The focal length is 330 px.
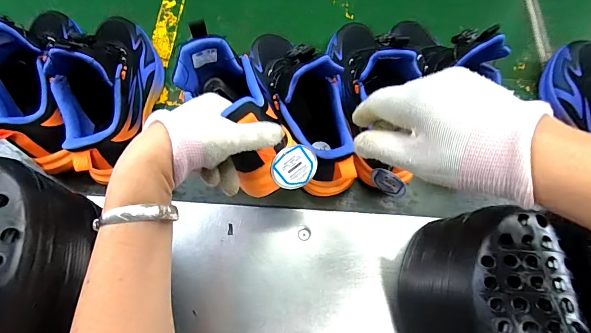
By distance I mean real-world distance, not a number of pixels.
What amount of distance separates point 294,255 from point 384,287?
11.4 centimetres

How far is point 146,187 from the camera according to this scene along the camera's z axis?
0.237m

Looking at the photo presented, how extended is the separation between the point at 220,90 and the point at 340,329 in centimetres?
31.0

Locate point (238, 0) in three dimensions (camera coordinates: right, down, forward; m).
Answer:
(-0.102, -0.300, 0.599)

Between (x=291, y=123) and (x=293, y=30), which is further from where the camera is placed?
(x=293, y=30)

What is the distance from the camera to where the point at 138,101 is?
448mm

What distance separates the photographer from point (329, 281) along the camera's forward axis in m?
0.399

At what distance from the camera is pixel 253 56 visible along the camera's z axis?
48.4 centimetres

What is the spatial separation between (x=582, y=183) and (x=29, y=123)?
501 millimetres

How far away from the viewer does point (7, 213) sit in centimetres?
22.4

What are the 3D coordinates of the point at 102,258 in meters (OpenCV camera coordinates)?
(-0.132, 0.063, 0.227)

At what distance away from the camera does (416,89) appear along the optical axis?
0.215m

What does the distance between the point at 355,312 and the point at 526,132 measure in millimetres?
290

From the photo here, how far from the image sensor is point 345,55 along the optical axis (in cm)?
48.8

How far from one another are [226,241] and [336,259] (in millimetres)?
138

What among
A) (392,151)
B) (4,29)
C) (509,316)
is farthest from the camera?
(4,29)

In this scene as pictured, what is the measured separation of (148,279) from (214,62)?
0.246 m

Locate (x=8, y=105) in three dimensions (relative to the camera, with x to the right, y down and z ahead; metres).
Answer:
(-0.364, -0.078, 0.420)

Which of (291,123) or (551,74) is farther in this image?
(551,74)

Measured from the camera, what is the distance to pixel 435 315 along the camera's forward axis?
321 millimetres

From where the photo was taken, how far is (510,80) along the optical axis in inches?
21.58

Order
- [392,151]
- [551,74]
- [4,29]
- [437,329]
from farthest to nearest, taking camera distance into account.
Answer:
[551,74] > [4,29] > [437,329] > [392,151]

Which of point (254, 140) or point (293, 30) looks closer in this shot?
point (254, 140)
